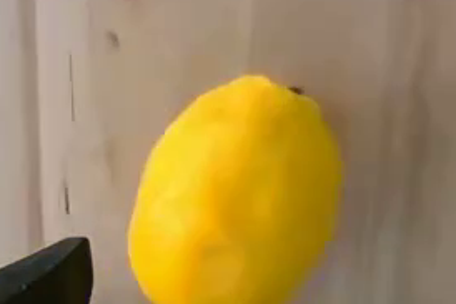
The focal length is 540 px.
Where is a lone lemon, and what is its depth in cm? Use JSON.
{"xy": [235, 203], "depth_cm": 14.5}
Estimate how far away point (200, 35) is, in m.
0.189
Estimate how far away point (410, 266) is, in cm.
19.3
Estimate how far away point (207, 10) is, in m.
0.187
